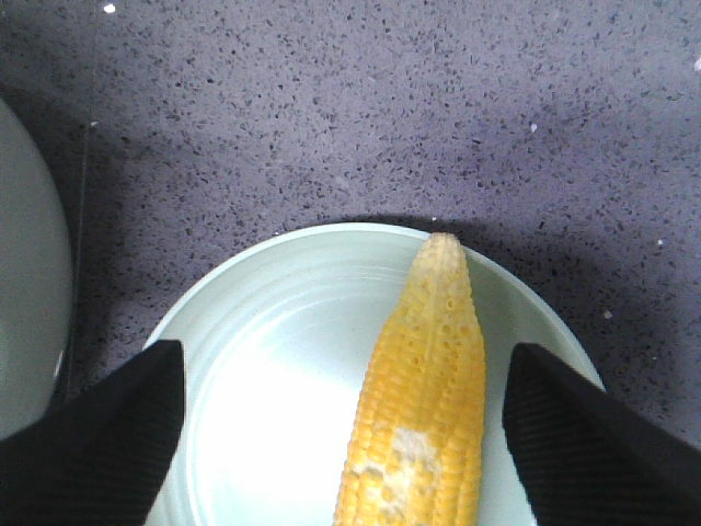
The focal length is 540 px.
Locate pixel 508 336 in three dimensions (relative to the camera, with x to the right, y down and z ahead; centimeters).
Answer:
(5.8, 3.2, 20.0)

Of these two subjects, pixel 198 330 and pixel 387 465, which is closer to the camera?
pixel 387 465

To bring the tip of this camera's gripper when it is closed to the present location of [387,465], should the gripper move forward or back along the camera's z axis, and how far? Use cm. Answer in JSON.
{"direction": "forward", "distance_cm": 3.9}

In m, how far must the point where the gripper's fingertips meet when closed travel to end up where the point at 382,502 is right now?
0.058

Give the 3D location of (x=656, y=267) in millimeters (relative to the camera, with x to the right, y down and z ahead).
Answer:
(121, 8, 217)

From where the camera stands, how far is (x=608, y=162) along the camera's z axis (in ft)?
0.731

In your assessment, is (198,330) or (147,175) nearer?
(198,330)

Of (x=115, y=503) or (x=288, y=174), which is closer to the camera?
(x=115, y=503)

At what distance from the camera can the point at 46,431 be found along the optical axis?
79mm

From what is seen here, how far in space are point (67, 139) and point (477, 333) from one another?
20.1 centimetres

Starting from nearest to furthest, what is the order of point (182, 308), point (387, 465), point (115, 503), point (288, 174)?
point (115, 503), point (387, 465), point (182, 308), point (288, 174)

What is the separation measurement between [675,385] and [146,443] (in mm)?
203

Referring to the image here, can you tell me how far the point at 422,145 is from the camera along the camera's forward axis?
0.755 ft

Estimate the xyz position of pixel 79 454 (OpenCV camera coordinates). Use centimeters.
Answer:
(-3.6, 2.8, 7.4)

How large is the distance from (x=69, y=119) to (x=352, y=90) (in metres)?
0.131

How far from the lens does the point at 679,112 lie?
0.730ft

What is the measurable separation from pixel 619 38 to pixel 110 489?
0.241 metres

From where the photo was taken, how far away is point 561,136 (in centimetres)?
22.6

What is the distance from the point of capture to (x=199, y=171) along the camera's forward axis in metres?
0.241

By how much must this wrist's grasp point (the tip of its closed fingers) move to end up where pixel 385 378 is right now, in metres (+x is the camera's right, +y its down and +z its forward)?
(0.010, 0.010, 0.047)

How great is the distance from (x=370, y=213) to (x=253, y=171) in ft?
0.180

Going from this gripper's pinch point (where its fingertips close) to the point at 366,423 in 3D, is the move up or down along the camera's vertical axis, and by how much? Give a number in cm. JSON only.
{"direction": "down", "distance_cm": 2.3}

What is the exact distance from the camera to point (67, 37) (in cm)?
25.6

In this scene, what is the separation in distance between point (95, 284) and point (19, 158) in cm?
6.2

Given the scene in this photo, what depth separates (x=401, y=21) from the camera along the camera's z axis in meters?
0.238

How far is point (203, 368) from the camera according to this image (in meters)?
0.223

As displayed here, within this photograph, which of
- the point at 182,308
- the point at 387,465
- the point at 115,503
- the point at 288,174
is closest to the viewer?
the point at 115,503
